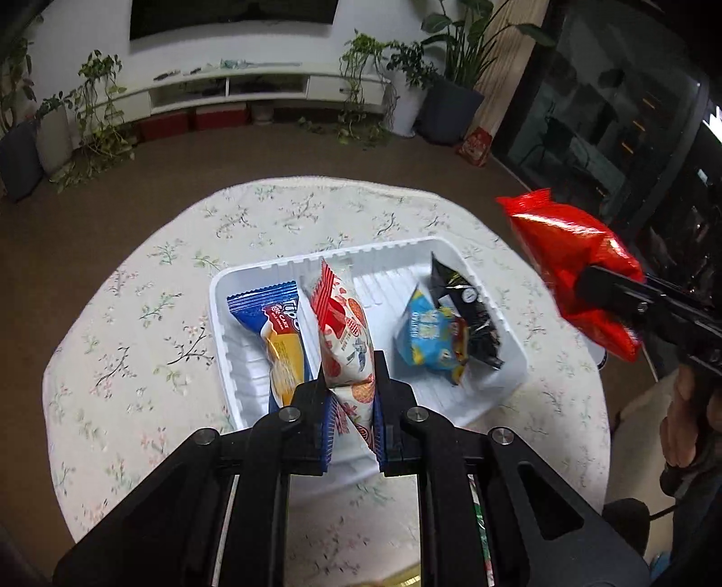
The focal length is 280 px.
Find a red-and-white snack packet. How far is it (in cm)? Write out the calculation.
Position in the image: (344, 337)
Edge pixels: (321, 357), (372, 347)
Size in pixels = sqrt((372 - 321)^2 + (357 - 347)^2) = 52 px
Real size ≈ 1.8 cm
Depth = focal length * real size / size in pixels = 280 * 1.8 / 52 = 9.7 cm
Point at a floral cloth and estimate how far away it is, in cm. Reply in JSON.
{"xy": [131, 379], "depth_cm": 20.2}
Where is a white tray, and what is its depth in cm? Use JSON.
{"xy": [387, 272], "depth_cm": 34.9}
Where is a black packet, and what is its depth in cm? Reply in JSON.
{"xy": [447, 282], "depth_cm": 31.8}
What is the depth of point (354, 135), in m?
1.749
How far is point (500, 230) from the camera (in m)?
1.516
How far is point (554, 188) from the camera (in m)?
2.143
